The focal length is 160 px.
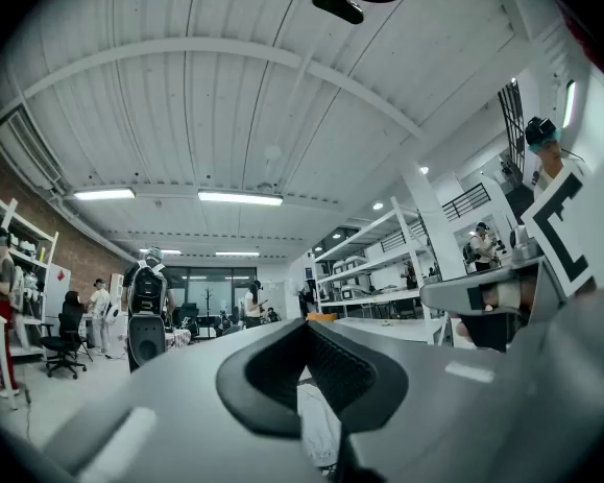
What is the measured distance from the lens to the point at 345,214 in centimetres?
323.4

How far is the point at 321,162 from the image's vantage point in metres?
2.148

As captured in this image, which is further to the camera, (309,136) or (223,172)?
(223,172)

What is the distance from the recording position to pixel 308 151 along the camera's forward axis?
1.951 m

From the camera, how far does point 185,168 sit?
71.90 inches

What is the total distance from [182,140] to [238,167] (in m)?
0.831

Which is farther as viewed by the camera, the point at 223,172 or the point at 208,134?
the point at 223,172

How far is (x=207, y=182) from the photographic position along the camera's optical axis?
2.161m

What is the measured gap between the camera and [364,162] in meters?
2.187

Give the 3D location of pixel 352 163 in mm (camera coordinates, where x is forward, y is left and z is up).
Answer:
(2200, -763, 1200)

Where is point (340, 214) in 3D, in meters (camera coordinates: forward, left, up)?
(3.359, -0.844, 0.597)

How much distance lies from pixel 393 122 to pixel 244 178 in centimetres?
223.4

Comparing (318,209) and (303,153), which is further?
(318,209)

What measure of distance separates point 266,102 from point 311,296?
5.843m

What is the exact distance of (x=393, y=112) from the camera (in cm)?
122.5

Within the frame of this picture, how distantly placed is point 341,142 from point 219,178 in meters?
1.844

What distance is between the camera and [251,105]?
1.285 metres

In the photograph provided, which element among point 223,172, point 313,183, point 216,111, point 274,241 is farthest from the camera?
point 274,241

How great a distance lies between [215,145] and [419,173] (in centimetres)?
264.3

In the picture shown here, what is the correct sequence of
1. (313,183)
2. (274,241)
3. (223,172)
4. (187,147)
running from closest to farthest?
(187,147) < (223,172) < (313,183) < (274,241)

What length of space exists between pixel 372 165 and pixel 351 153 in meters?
0.498

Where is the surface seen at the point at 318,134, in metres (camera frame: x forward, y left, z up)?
(1.708, -0.203, 1.323)

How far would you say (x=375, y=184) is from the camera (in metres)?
2.481
